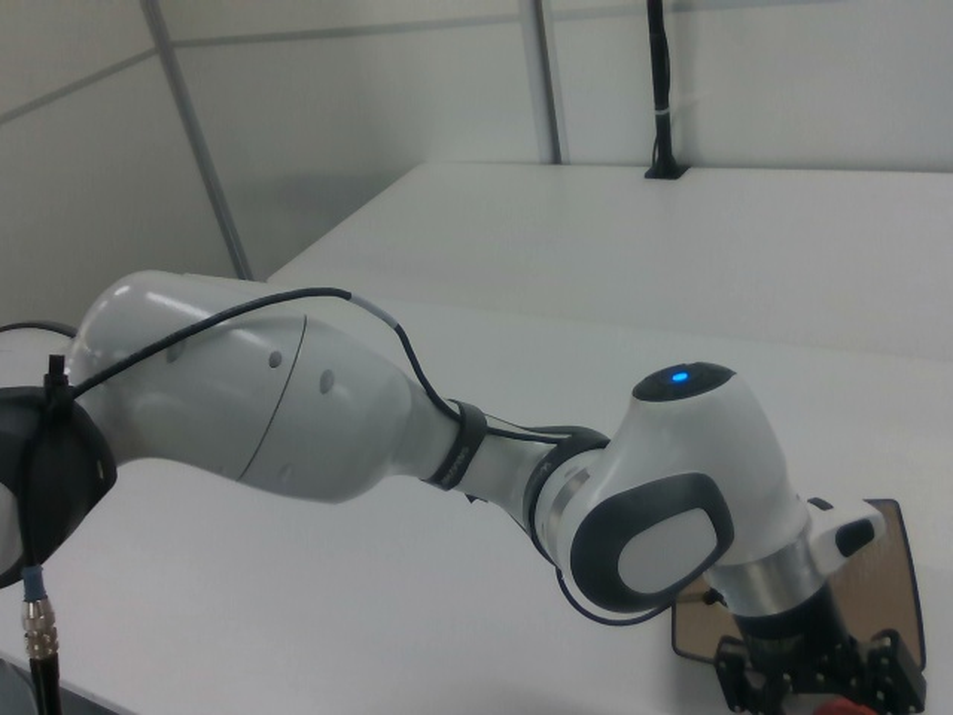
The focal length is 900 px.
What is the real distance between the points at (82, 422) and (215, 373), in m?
0.071
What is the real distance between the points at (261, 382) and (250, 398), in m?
0.011
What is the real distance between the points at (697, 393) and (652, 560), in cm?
11.2
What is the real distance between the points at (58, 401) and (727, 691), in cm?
55.7
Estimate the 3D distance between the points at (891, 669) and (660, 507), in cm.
23.3
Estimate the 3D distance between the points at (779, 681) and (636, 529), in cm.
22.6
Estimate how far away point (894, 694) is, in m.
0.677
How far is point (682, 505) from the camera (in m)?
0.579
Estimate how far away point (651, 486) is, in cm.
58.7
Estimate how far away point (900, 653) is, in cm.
65.7
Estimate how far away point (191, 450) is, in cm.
50.9
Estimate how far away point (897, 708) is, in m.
0.669
